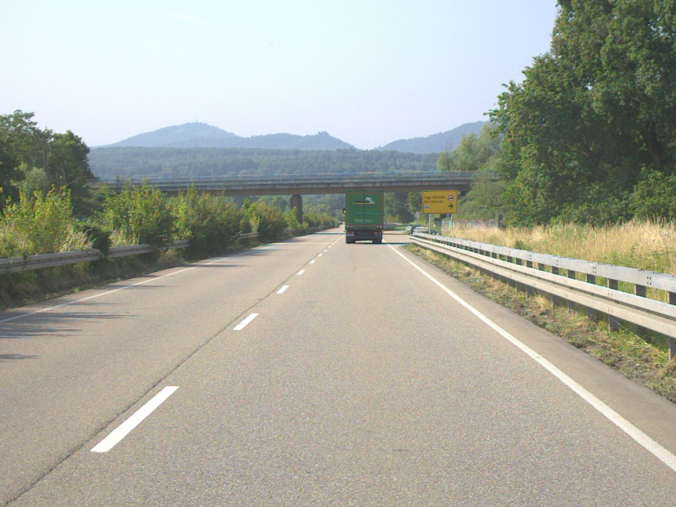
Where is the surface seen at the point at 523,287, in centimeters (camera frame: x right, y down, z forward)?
(403, 73, 3458)

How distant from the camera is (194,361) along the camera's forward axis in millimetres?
17868

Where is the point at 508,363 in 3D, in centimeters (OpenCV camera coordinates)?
(188, 120, 1757)

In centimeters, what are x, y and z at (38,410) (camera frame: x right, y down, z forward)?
(-246, 128, 1317)

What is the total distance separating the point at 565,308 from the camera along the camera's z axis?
2706 cm

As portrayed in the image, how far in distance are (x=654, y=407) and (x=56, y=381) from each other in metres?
5.86

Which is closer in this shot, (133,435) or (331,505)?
(331,505)

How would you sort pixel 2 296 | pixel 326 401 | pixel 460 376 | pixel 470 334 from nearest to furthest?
pixel 326 401 → pixel 460 376 → pixel 470 334 → pixel 2 296

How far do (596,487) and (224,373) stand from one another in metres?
7.61

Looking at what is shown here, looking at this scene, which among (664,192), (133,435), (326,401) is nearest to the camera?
(133,435)

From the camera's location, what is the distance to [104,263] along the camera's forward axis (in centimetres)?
4323

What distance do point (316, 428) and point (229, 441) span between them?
0.88 metres

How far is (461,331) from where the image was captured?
2281cm

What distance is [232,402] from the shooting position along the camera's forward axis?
1376 cm

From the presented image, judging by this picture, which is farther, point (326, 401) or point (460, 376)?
point (460, 376)

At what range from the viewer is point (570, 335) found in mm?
22676

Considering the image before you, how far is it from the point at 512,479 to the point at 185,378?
6.70 metres

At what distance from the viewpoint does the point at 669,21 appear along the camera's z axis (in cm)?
7802

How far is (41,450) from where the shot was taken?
35.5 ft

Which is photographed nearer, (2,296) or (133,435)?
(133,435)

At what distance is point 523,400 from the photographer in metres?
13.9

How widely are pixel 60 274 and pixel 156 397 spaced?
23.4 metres

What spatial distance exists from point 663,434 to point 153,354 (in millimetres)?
8205
